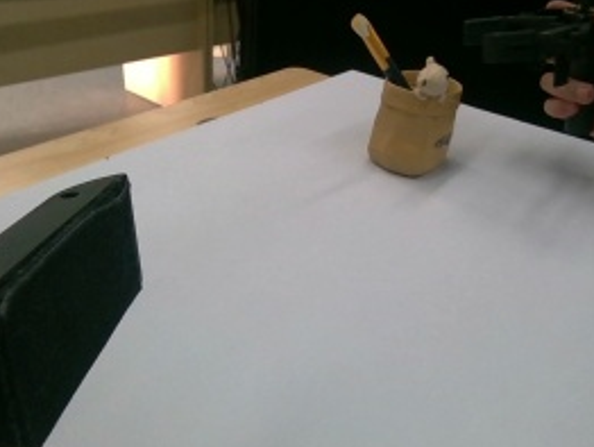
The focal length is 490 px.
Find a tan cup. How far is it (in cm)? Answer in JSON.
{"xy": [411, 132], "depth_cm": 43.3}
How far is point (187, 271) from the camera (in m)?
0.315
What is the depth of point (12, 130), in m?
1.942
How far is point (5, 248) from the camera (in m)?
0.067
